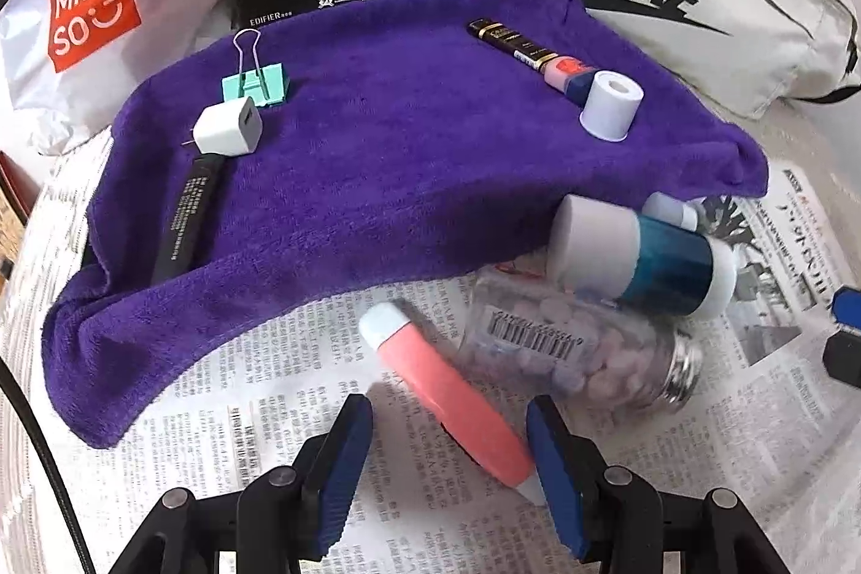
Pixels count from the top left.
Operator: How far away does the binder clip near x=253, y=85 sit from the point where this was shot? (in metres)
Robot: 0.177
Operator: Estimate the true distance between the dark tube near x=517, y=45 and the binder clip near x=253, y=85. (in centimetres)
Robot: 17.5
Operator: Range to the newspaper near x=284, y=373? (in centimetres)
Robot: 13.0
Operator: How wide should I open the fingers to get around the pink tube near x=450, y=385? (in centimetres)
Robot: 1.5
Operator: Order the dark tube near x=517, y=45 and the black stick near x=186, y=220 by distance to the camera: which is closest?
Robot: black stick
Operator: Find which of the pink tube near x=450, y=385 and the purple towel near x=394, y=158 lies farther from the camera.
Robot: purple towel
